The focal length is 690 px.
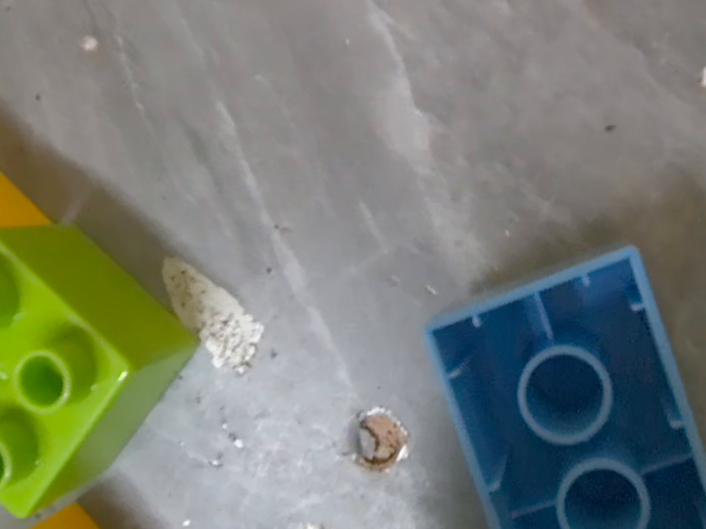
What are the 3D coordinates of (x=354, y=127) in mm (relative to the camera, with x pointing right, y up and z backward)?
(2, 22, -123)

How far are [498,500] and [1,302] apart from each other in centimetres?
8.0

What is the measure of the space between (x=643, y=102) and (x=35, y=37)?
10.9 cm

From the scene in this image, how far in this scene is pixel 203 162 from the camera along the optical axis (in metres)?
0.133

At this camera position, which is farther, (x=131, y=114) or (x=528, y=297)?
(x=131, y=114)

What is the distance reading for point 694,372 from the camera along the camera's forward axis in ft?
0.355

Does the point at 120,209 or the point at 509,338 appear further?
the point at 120,209

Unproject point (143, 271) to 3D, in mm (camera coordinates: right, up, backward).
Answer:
(-36, -1, -138)

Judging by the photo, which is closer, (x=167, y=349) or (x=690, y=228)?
(x=690, y=228)

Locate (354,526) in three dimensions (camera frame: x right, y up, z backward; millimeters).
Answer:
(2, -44, -130)

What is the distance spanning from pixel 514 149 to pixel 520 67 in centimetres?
1.3

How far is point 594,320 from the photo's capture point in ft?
0.348

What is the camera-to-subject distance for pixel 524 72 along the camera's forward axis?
0.113 meters

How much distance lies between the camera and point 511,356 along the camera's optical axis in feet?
0.368

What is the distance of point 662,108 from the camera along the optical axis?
10.6cm

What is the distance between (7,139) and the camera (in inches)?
5.68

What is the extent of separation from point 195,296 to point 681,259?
87 mm

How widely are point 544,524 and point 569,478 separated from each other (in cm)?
1.5

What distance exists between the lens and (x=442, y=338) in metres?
0.108

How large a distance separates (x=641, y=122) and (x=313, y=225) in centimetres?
5.9

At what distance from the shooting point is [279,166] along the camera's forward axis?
0.128m
